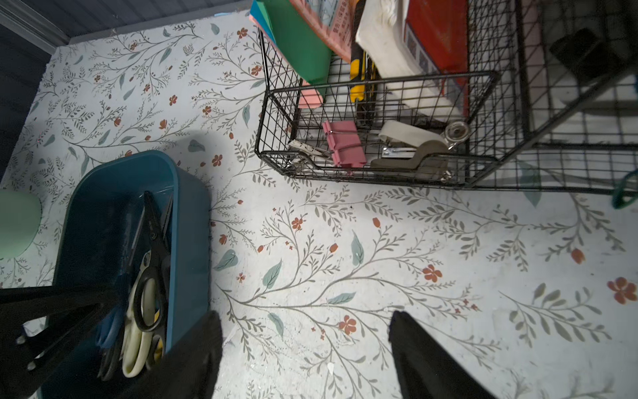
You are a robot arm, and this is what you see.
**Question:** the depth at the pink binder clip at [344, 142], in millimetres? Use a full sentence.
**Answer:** The estimated depth of the pink binder clip at [344, 142] from the camera is 227 millimetres.

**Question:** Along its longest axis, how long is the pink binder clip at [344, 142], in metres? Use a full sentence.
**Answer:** In the real world, the longest dimension of the pink binder clip at [344, 142] is about 0.051 metres.

